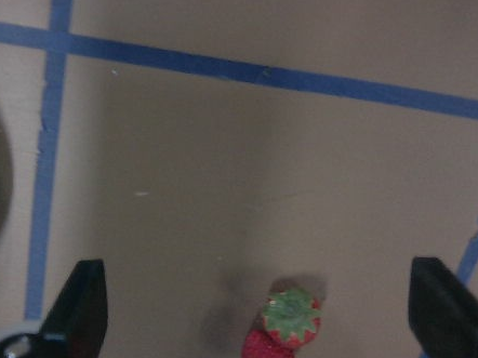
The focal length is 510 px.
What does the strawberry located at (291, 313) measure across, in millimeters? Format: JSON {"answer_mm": 30}
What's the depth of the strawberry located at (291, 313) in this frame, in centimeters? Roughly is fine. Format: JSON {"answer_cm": 27}
